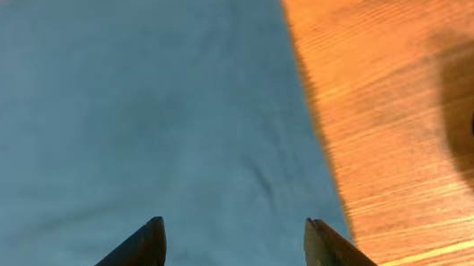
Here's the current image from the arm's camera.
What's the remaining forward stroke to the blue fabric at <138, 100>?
5.5 inches
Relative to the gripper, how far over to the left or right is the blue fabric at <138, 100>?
3.2 inches left
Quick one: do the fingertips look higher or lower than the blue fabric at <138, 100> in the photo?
lower
